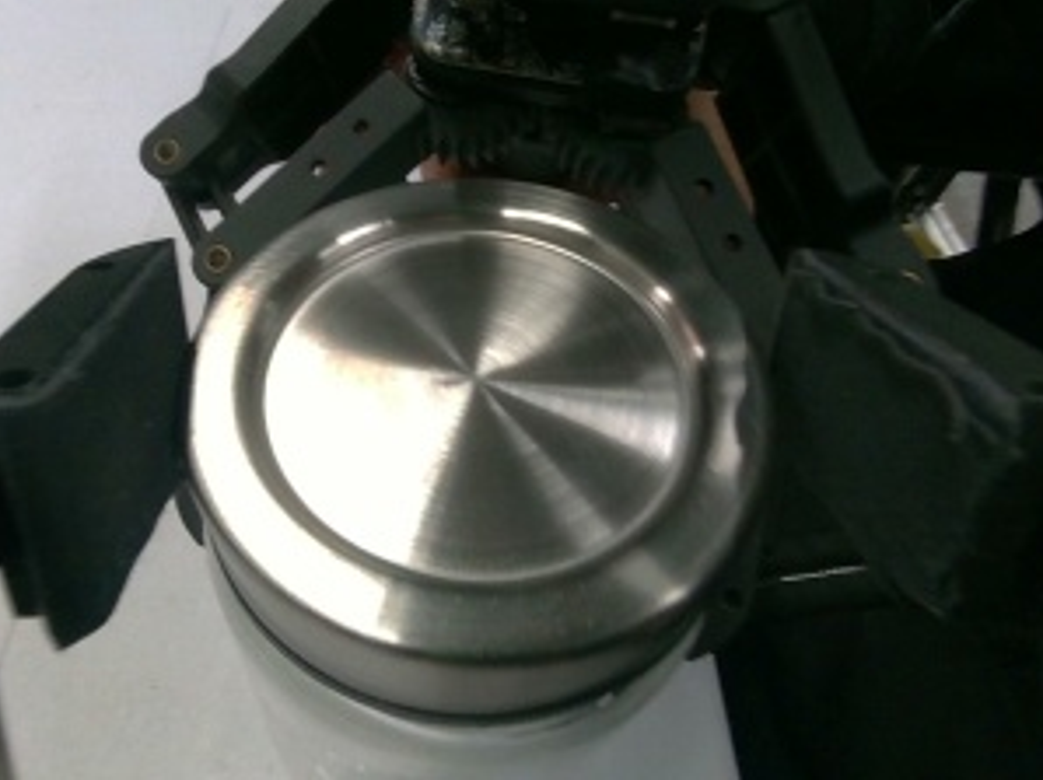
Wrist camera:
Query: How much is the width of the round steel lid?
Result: About 6.4 cm.
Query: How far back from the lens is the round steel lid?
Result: 8.8 cm.
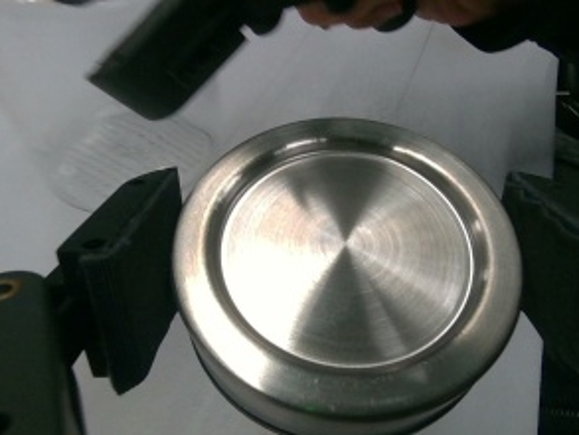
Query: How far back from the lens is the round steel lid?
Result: 8.4 cm.
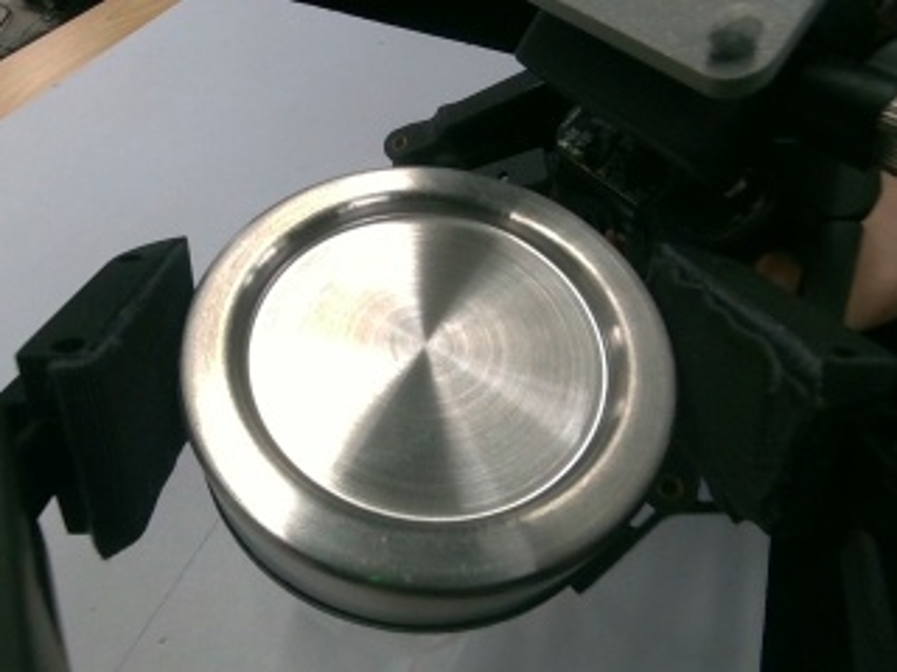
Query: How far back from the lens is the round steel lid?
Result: 8.4 cm.
